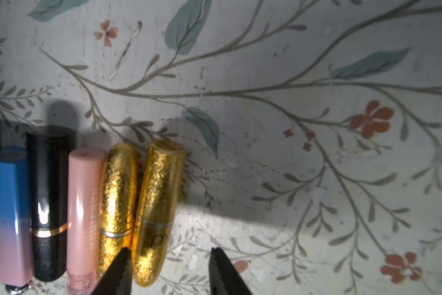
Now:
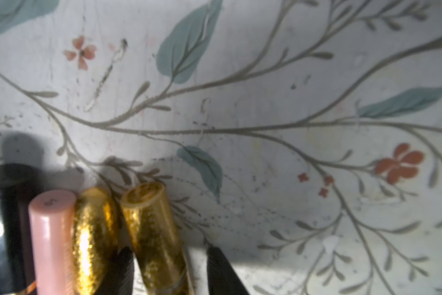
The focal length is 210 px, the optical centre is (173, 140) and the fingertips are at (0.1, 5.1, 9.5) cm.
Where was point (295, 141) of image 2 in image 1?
[280, 101]
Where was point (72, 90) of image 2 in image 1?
[99, 63]
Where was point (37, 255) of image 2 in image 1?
[71, 197]
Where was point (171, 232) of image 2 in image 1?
[179, 182]
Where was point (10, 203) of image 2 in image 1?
[53, 152]
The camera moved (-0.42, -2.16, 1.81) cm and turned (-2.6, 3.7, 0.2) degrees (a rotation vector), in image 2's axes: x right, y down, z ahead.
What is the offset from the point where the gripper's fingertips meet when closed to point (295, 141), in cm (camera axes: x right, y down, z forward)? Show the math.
Same point in image 1: (280, 101)
Lens distortion: small
Without the rotation = (280, 101) rotated by (2.6, -3.7, -0.2) degrees = (264, 92)
Parallax in y = 92 - 141 = -49 px
Pixels from centre = 92 - 140 = -48 px
Depth = (focal length × move down - pixels from centre × move ahead) / parallax = (210 × (-2.16) - (-48) × 1.81) / (-49) = (-453.6 - (-86.88)) / (-49) = -366.72 / (-49) = 7.5 cm
Right of the camera = (x - centre x) × depth / focal length = (295 - 173) × 7.5 / 210 = 4.4 cm
Down from the camera = (y - centre y) × depth / focal length = (141 - 140) × 7.5 / 210 = 0.0 cm
Offset = (right, down, depth) - fingertips = (4.4, 0.0, 7.5) - (0.1, 5.1, 9.5) = (4.3, -5.1, -2.0) cm
If I closed now, would that point be between the fingertips? no
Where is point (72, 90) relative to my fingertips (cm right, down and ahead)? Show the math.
Same point in image 1: (99, 63)
Lens distortion: small, but non-square pixels can throw off triangulation
Estimated depth ≈ 8.0 cm
Right of the camera = (x - centre x) × depth / focal length = (72 - 173) × 8.0 / 210 = -3.8 cm
Down from the camera = (y - centre y) × depth / focal length = (90 - 140) × 8.0 / 210 = -1.9 cm
Offset = (right, down, depth) - fingertips = (-3.8, -1.9, 8.0) - (0.1, 5.1, 9.5) = (-3.9, -7.0, -1.5) cm
If I closed now, would that point be between the fingertips? no
